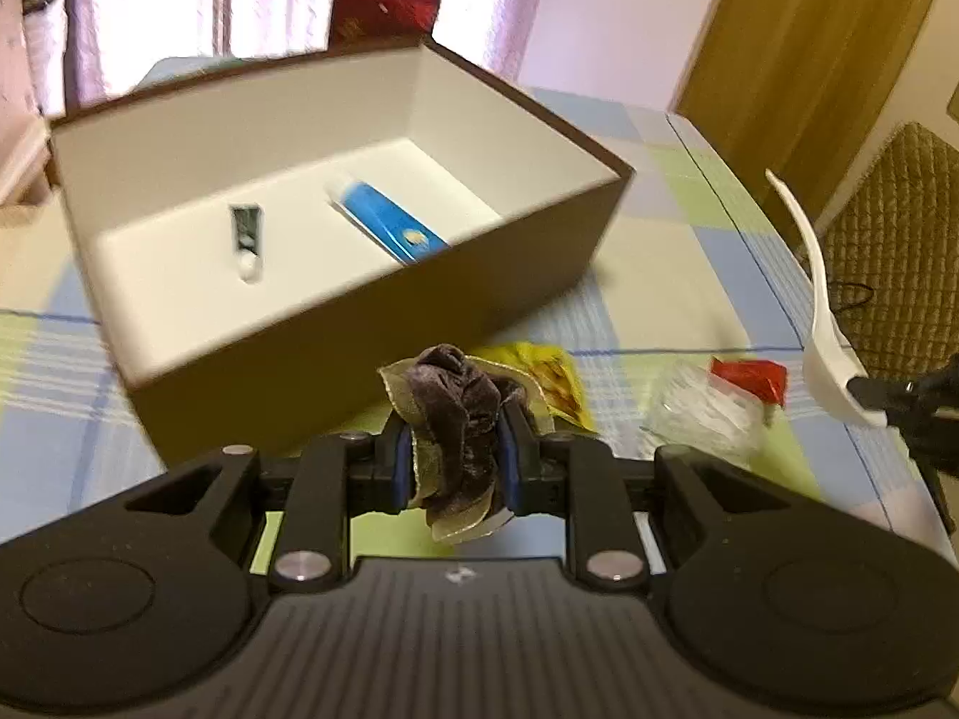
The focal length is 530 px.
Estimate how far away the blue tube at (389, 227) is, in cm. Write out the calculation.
True size ≈ 3.5 cm
Endpoints: (377, 243), (404, 209)
Apparent size = √((404 − 377)² + (243 − 209)²) = 43 px
Distance from the camera = focal length × true size / apparent size = 530 × 3.5 / 43 = 43.1 cm
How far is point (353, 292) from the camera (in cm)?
22.3
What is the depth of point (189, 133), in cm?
35.9
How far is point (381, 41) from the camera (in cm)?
42.9
